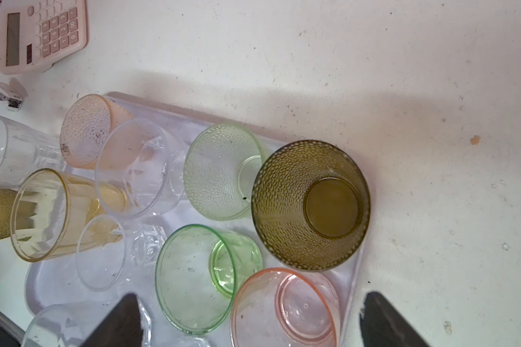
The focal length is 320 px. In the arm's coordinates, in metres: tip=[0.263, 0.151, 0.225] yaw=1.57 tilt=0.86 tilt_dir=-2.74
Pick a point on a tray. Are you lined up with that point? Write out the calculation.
Tray: pixel (52, 282)
Spot straight below the gripper: (319, 271)
Offset right in the image ≈ -0.361 m
Offset up in the image ≈ -0.033 m
Image right, in the arm's axes = (cos(yaw), sin(yaw)) = (cos(1.57), sin(1.57)) = (0.001, 1.000)
Image up, in the arm's axes = (-sin(yaw), cos(yaw)) = (-1.000, 0.001)
Move = offset right * image right + offset up * image up = -0.361 * (0.001, 1.000) + (-0.033) * (-1.000, 0.001) = (0.033, -0.361) m
New position = tip + move = (0.263, 0.151) + (0.033, -0.361) = (0.296, -0.210) m
Length of the move = sqrt(0.033^2 + (-0.361)^2) = 0.363 m
Lined up (within 0.02 m)? 0.363 >= 0.02, so no
